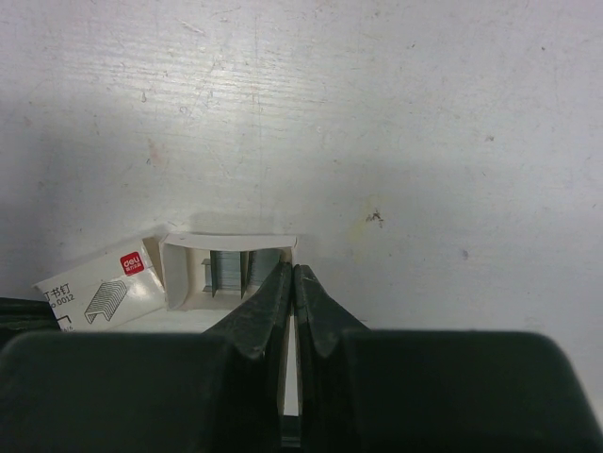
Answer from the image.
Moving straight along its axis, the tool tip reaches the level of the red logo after 0.6 centimeters.
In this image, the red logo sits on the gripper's left.
